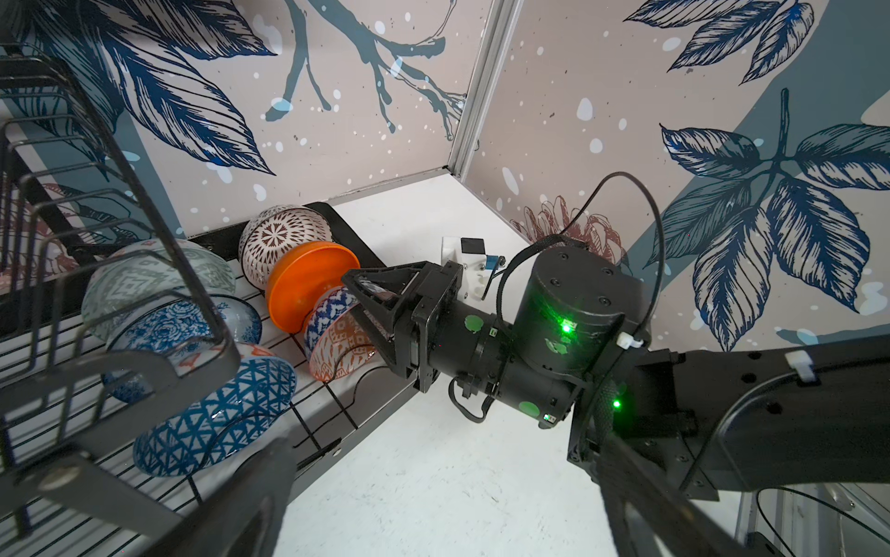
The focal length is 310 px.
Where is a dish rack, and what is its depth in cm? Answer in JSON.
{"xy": [81, 503], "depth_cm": 10.5}
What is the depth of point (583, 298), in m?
0.171
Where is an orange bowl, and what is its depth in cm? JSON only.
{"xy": [310, 269], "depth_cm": 35.6}
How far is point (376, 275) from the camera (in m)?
0.277
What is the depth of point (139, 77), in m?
0.341
